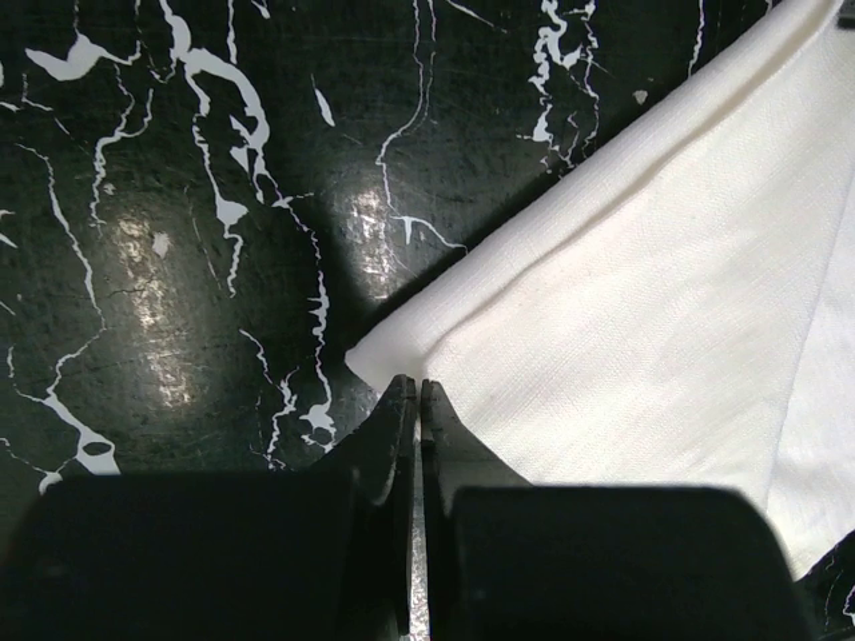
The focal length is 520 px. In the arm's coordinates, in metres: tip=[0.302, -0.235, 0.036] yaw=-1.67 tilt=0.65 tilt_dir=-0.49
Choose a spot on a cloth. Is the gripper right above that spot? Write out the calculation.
Cloth: at (651, 330)
Spot straight below the gripper: (411, 376)
Error right in the image ≈ 0.091 m
Error up in the image ≈ 0.007 m
Image right, in the arm's axes = (cos(yaw), sin(yaw)) = (cos(-1.67), sin(-1.67)) = (-0.099, -0.995)
Image up, in the arm's axes = (-sin(yaw), cos(yaw)) = (0.995, -0.099)
Move = error right · image right + error up · image up = 0.091 · (-0.099, -0.995) + 0.007 · (0.995, -0.099) = (-0.002, -0.091) m
Goal = tip + move = (0.302, -0.235) + (-0.002, -0.091) = (0.300, -0.326) m
Length of the move = √((-0.002)² + (-0.091)²) = 0.091 m
Lined up (within 0.02 m)? 0.091 ≥ 0.02, so no
